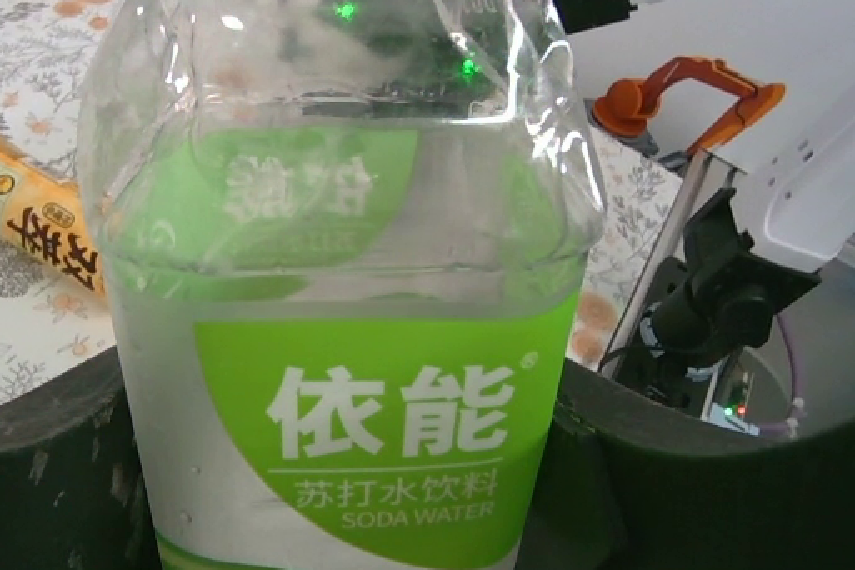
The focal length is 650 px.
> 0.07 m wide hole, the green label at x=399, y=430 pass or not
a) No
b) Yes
b
